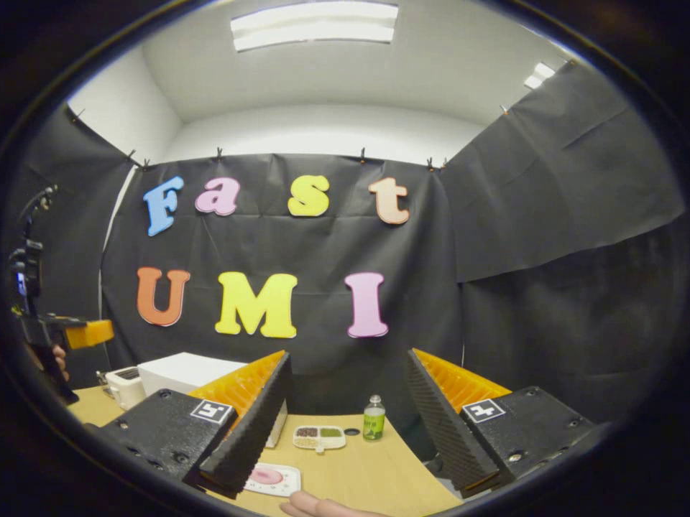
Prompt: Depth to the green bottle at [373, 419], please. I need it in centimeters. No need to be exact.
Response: 49 centimeters, roughly.

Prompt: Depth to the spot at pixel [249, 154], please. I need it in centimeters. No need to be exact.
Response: 109 centimeters, roughly.

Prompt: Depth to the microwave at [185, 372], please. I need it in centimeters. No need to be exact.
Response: 53 centimeters, roughly.

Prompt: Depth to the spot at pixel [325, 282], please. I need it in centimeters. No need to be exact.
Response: 95 centimeters, roughly.

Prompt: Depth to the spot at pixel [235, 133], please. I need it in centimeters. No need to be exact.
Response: 156 centimeters, roughly.

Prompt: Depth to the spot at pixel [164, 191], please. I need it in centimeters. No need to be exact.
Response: 93 centimeters, roughly.

